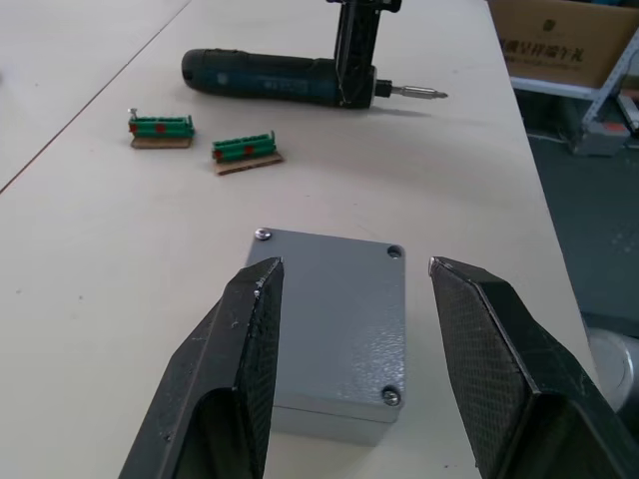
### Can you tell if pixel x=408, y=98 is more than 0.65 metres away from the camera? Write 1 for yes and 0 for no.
0

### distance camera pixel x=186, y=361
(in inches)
2.5 inches.

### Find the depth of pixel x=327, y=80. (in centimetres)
33.3 centimetres.

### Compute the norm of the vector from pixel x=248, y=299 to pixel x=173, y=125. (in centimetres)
26.5 centimetres.

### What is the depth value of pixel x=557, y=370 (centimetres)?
5.8 centimetres.

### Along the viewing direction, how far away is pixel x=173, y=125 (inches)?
11.7 inches.

